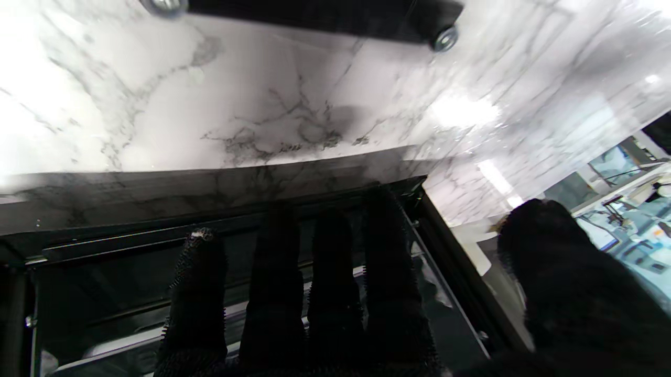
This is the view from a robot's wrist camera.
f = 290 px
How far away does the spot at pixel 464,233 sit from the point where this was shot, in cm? 90.1 cm
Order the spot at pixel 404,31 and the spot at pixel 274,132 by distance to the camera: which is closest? The spot at pixel 404,31
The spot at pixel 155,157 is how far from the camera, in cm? 15.0 cm
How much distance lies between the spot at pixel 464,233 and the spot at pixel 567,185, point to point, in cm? 194.6 cm
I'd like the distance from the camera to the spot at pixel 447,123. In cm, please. 23.6 cm
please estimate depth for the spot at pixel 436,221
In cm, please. 22.9 cm
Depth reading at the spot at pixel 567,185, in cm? 220.7 cm
